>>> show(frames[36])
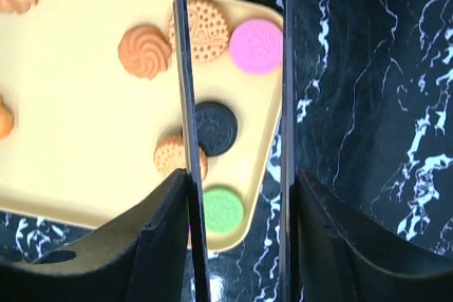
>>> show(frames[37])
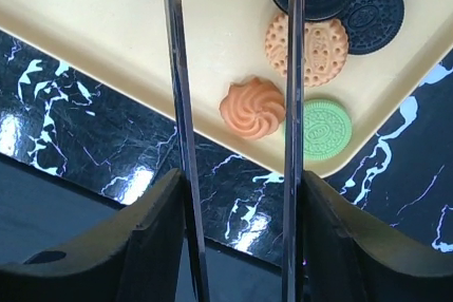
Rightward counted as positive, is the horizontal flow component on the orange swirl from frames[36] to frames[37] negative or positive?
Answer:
positive
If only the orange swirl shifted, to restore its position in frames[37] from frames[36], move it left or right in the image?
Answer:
right
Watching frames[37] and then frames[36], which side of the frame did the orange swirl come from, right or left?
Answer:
right
